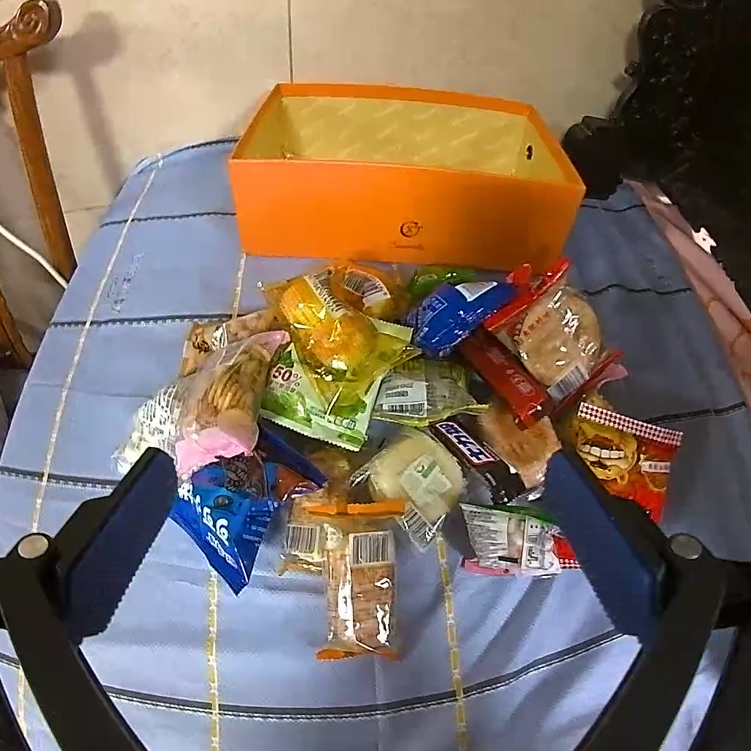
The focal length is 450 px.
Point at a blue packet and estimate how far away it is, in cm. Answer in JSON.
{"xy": [452, 312], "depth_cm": 32.5}
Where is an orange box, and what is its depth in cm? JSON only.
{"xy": [338, 170], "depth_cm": 37.9}
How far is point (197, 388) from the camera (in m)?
0.276
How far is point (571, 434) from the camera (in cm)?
30.0
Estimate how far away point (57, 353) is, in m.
0.369
